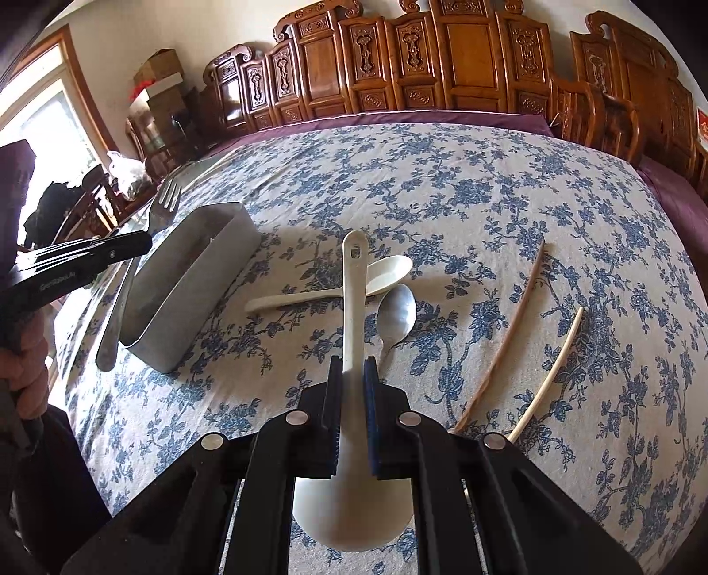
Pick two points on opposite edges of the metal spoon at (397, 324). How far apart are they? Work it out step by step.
Actual size ≈ 2.8 cm
Opposite edges: (376, 324), (413, 324)
Size in pixels = 413 − 376 = 37 px
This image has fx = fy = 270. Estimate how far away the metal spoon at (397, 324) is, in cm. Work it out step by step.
Distance = focal length × actual size / size in pixels = 270 × 2.8 / 37 = 20.4 cm
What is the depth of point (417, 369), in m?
0.18
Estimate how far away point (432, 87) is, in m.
0.84
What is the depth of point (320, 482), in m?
0.09
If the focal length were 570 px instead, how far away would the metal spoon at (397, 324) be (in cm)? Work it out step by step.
Distance = focal length × actual size / size in pixels = 570 × 2.8 / 37 = 43.1 cm
